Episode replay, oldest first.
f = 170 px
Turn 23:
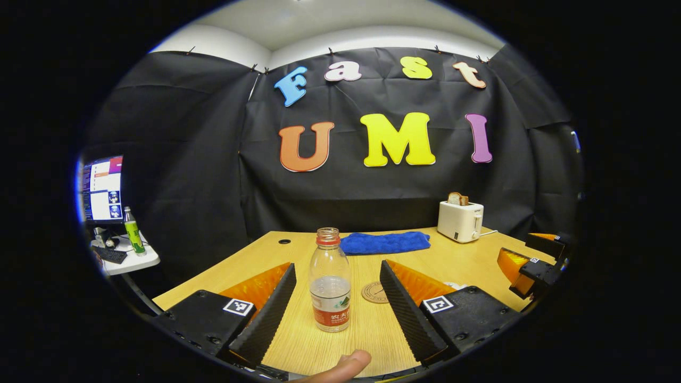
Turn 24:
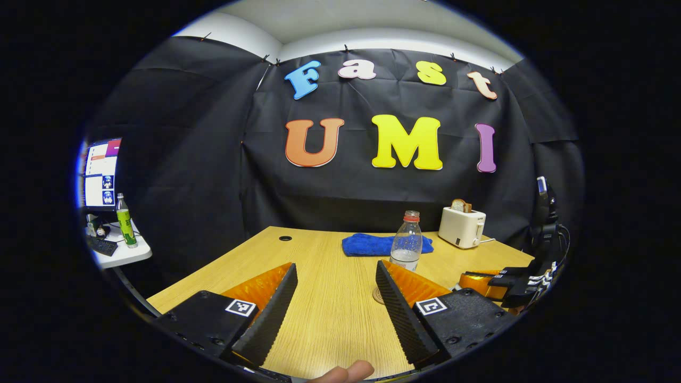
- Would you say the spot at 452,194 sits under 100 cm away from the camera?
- Yep.
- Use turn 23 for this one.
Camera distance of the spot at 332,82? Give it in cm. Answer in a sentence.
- The spot at 332,82 lies at roughly 74.4 cm from the camera.
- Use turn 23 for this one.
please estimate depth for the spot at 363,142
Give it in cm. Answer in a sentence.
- The z-distance from the camera to the spot at 363,142 is 71.9 cm.
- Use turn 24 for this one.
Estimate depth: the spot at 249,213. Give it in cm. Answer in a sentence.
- The range from the camera to the spot at 249,213 is 75.2 cm.
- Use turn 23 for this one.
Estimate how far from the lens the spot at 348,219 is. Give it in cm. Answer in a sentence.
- The distance between the lens and the spot at 348,219 is 75.0 cm.
